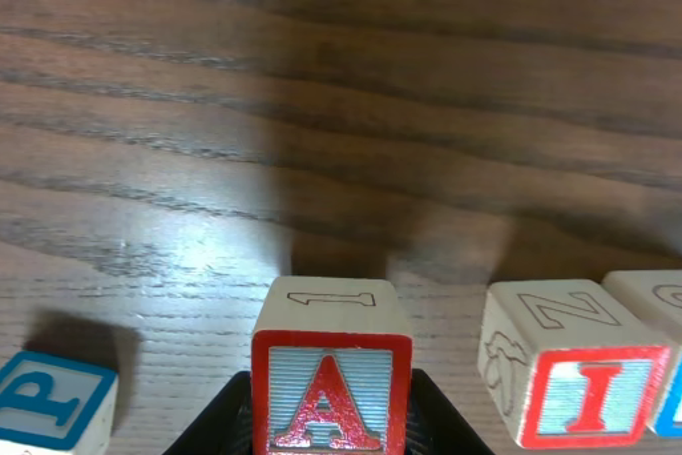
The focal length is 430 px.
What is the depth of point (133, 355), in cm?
12.7
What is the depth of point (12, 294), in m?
0.118
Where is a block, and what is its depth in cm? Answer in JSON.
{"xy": [570, 354], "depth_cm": 9.2}
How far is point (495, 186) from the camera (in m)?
0.109
